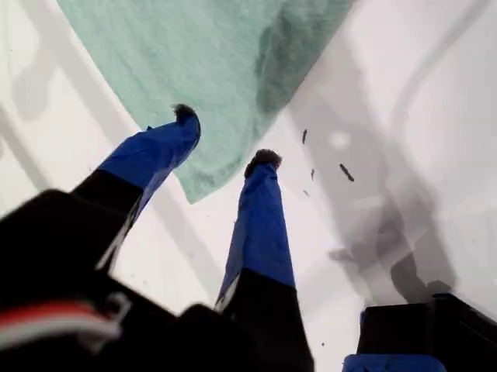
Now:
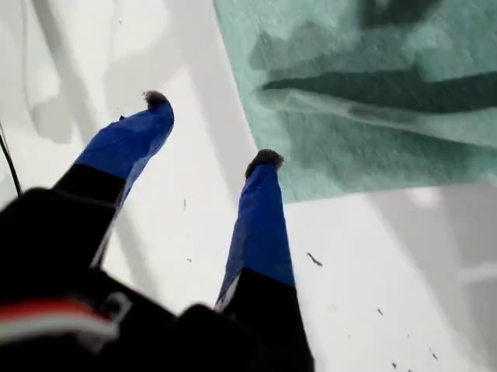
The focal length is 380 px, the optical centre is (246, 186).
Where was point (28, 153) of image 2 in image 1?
out of view
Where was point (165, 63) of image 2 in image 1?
[45, 53]
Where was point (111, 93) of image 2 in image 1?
[17, 92]
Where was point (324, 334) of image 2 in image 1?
[194, 208]
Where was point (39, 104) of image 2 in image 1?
out of view
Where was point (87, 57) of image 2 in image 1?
out of view
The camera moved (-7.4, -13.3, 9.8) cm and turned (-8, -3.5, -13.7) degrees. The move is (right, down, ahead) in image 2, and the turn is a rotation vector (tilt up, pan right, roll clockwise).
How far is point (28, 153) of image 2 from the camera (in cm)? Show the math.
Match in image 1: out of view, so can't triangulate
Estimated depth ≈ 41.3 cm
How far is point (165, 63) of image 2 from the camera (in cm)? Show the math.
Match in image 1: (45, 53)
Lens distortion: small
With the camera's turn undone = (45, 53) rotated by (8, 3.5, 13.7) degrees = (106, -49)
Disparity in y = -49 - 63 = -112 px
Pixels from centre = -49 - 186 = -235 px
Depth = (focal length × move down - pixels from centre × move ahead) / disparity = (380 × (-13.3) - (-235) × 9.8) / (-112) = (-5054 - (-2303)) / (-112) = -2751 / (-112) = 24.6 cm
